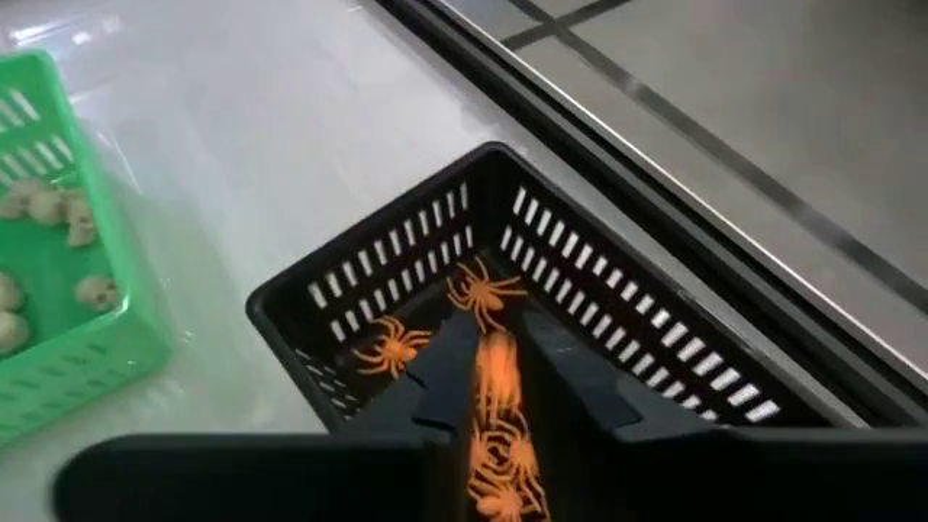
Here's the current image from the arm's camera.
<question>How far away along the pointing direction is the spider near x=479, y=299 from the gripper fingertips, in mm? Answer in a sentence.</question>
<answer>Along the tool axis, the spider near x=479, y=299 sits beyond the tool tip by 91 millimetres.</answer>
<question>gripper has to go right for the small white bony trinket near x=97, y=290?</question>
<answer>No.</answer>
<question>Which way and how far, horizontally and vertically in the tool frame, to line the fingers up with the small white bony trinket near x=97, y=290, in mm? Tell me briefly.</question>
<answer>Shift 161 millimetres to the left and 24 millimetres down.</answer>
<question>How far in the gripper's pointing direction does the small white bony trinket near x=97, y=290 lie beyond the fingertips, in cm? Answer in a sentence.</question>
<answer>Along where the gripper points, the separation between its tips and the small white bony trinket near x=97, y=290 is 8.1 centimetres.</answer>
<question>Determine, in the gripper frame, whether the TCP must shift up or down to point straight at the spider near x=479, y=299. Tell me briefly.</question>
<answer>Move down.</answer>
